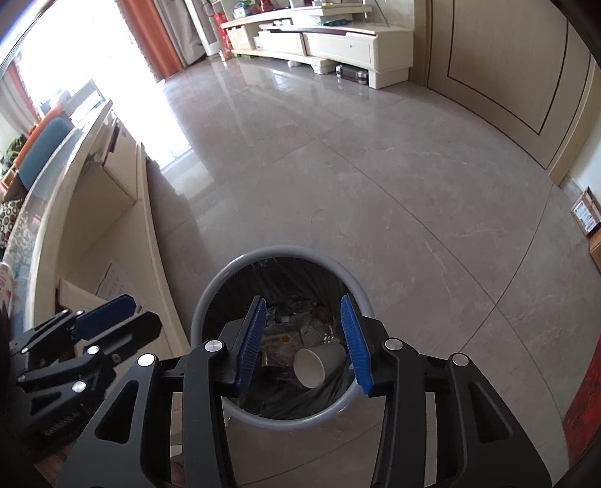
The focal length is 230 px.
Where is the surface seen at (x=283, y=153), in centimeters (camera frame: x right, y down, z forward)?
(-5.9, -30.8, 75.0)

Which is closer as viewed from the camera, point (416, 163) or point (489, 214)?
point (489, 214)

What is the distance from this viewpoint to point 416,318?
426 mm

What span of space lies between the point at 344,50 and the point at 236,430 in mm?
1490

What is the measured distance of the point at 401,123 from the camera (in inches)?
28.96

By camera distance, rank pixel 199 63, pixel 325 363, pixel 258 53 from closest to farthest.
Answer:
pixel 325 363
pixel 258 53
pixel 199 63

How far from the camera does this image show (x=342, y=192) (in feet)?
2.036

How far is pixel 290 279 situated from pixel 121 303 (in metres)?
0.241

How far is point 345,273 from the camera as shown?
0.870ft

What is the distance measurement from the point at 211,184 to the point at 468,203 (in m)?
0.824

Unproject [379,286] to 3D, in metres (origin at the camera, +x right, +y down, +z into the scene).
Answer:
(0.171, 0.092, 0.477)

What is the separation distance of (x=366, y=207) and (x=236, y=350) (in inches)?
22.00

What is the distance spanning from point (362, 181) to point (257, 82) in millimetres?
1113

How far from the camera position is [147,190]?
28.96 inches

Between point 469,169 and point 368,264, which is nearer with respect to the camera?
point 368,264

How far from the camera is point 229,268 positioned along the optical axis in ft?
0.957

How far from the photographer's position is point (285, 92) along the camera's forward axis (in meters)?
1.018

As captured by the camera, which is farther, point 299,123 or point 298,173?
point 299,123

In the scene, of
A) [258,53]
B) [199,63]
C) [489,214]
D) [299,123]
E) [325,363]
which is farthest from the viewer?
[199,63]

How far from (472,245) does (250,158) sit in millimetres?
753

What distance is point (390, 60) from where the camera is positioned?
0.765 metres

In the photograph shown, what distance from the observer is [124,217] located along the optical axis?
0.640m

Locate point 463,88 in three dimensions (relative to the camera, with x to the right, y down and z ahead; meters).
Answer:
(0.755, -0.731, 0.689)
